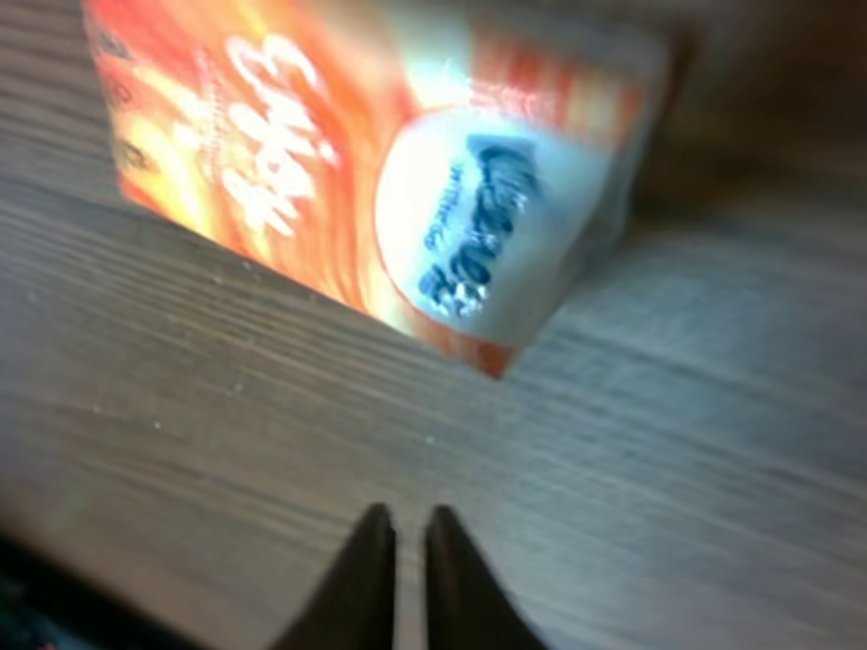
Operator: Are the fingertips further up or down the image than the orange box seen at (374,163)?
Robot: In the image, the fingertips appear further down.
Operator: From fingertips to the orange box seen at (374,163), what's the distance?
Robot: The gap is 59mm.
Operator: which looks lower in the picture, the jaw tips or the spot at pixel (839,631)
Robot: In the picture, the spot at pixel (839,631) appears lower than the jaw tips.
